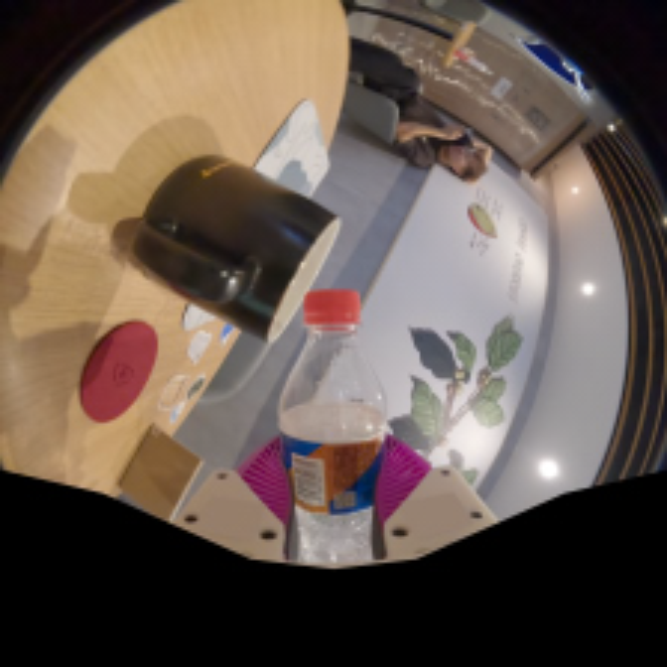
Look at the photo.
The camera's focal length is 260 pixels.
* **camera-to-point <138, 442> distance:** 0.249 m.
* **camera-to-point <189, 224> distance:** 0.112 m.
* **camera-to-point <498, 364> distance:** 1.293 m.
